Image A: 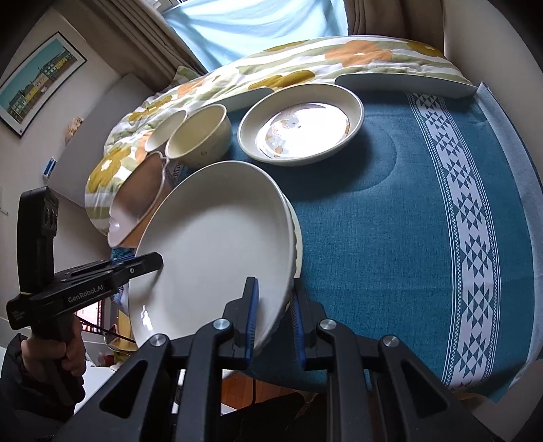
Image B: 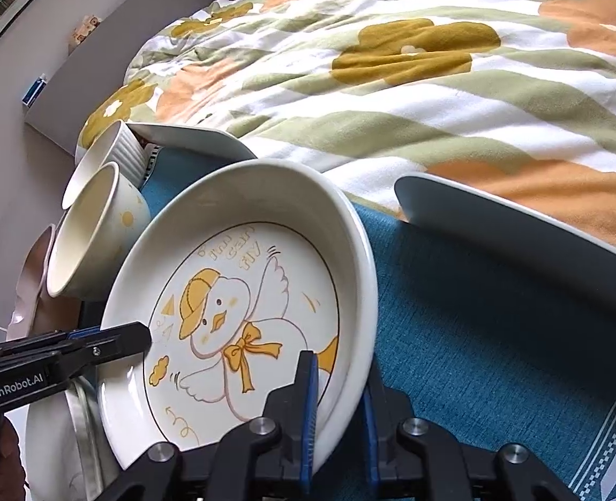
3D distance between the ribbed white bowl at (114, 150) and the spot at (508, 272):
31.6 cm.
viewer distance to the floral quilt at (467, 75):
36.3 cm.
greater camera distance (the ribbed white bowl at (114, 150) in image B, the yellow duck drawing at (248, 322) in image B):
The ribbed white bowl.
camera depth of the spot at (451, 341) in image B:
10.7 cm.
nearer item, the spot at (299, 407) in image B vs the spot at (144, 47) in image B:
The spot at (299, 407) in image B.
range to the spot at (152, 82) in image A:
112.7 cm.
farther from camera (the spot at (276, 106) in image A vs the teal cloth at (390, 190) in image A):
The spot at (276, 106) in image A.
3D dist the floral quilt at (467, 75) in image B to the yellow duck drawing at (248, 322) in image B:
42.4 cm.
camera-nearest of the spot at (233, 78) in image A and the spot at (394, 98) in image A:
The spot at (394, 98) in image A.
